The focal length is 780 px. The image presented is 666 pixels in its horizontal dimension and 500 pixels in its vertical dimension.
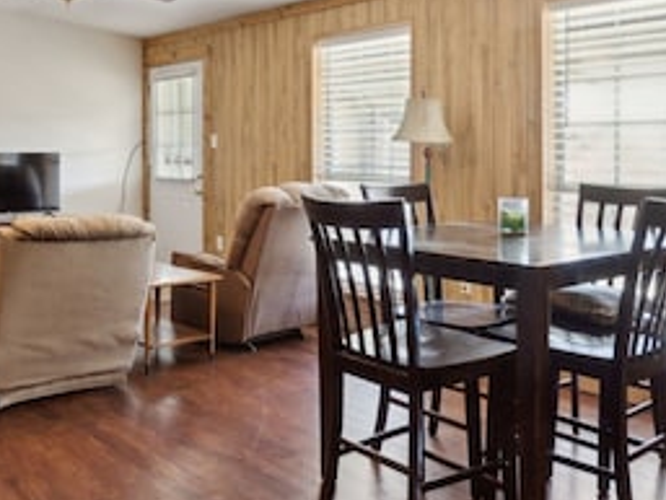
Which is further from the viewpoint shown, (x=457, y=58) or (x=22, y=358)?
(x=457, y=58)

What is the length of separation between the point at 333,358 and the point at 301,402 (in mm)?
1229

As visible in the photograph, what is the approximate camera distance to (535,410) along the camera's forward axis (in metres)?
2.45

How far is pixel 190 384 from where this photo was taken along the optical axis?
414cm

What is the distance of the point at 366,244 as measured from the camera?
2.57 metres

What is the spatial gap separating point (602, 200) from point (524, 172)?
1.01m

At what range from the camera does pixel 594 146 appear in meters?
4.36

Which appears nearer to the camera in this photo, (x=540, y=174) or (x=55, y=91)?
(x=540, y=174)

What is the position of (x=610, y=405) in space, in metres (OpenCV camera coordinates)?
(0.87, 0.48, 2.75)

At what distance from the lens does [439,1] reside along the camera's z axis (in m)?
4.87

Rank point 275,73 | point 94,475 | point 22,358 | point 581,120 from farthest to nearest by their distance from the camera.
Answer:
1. point 275,73
2. point 581,120
3. point 22,358
4. point 94,475

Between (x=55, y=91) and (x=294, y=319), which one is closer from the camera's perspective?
(x=294, y=319)

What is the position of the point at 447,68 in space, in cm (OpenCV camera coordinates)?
(68, -113, 487)

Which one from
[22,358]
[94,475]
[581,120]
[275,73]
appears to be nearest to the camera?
[94,475]

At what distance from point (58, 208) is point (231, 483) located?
4.11 metres

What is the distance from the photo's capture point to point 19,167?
6.09 m

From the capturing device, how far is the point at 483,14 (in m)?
4.66

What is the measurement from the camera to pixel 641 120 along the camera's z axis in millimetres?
4168

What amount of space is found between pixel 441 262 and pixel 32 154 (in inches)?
183

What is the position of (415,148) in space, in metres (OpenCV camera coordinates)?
(0.51, -0.67, 5.12)

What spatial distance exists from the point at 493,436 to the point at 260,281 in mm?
2053

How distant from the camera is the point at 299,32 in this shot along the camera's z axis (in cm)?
580

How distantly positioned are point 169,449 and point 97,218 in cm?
109
